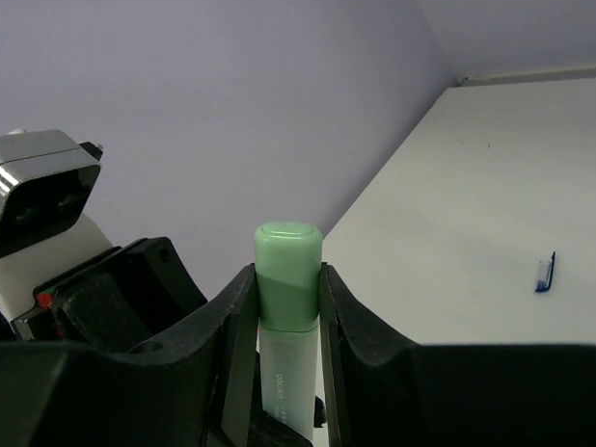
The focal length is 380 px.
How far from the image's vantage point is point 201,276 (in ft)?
2.080

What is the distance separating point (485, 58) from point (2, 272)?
2.539 feet

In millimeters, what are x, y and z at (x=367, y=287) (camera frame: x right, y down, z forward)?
(99, 91, 537)

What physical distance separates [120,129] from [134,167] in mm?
54

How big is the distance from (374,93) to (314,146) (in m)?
0.152

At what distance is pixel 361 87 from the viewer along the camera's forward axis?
674 mm

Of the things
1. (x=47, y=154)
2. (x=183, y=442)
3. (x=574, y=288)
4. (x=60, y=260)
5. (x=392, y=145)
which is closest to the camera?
(x=183, y=442)

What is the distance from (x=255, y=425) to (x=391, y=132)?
651 mm

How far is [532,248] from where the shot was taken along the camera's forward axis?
413 millimetres

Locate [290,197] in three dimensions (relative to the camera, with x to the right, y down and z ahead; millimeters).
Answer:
(-12, -45, 669)

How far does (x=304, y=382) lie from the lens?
6.20 inches

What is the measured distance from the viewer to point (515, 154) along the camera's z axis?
0.512m

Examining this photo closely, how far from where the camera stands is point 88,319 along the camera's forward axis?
0.468ft

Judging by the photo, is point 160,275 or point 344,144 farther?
point 344,144

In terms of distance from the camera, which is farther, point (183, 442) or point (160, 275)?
point (160, 275)

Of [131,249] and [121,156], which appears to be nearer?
[131,249]

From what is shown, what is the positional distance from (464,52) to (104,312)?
768 mm

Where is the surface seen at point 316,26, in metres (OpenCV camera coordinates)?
(0.030, -0.317, 0.612)

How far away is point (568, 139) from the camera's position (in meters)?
0.472

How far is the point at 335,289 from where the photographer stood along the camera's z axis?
117 mm

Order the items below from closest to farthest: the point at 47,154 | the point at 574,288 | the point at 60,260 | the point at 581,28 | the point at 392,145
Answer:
the point at 47,154, the point at 60,260, the point at 574,288, the point at 581,28, the point at 392,145

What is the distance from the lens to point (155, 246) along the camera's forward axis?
18.5 cm

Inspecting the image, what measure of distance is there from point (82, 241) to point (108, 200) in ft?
1.355
